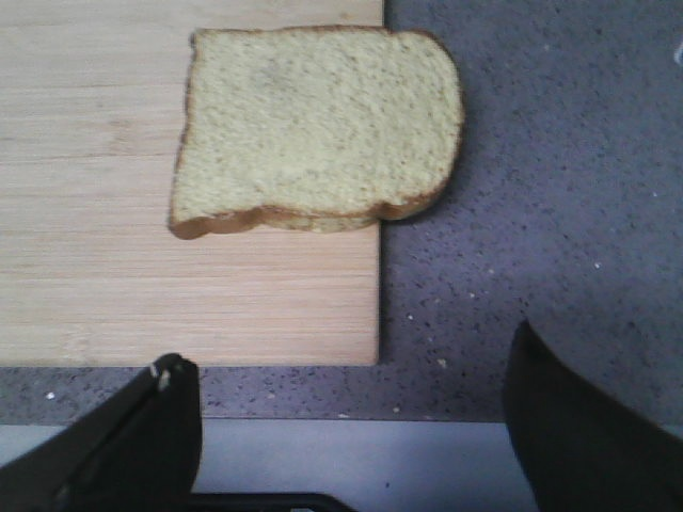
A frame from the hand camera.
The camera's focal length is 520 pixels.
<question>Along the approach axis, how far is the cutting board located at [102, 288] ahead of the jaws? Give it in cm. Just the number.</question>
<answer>13.8</answer>
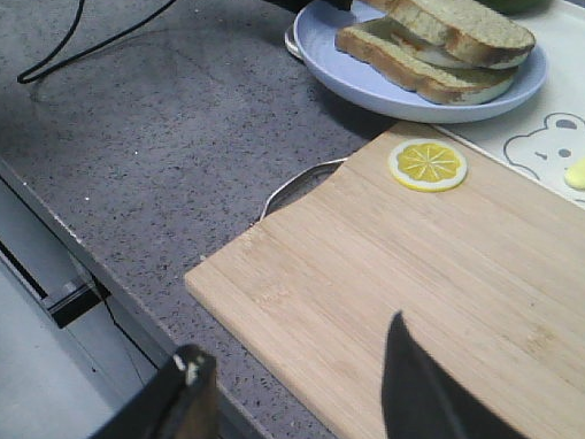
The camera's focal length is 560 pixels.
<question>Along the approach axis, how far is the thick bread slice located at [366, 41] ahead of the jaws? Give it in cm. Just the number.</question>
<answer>43.6</answer>
